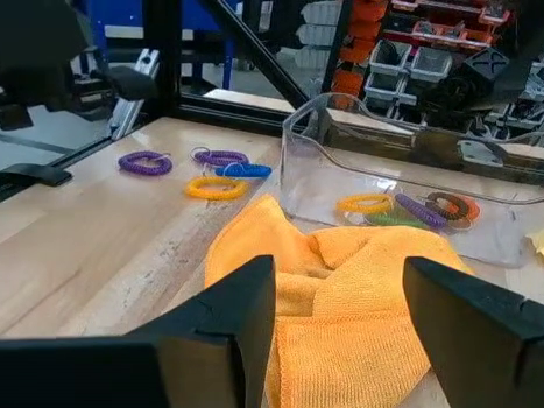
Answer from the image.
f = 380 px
Query: Still short of the cloth at (348,365) after the jaws advance 2 inches straight ahead? Reply YES or NO.
Result: YES
Query: what's the in-plane offset to the cloth at (348,365) from the tool tip's line
Measure in inches.
Result: Right by 1 inch; down by 5 inches
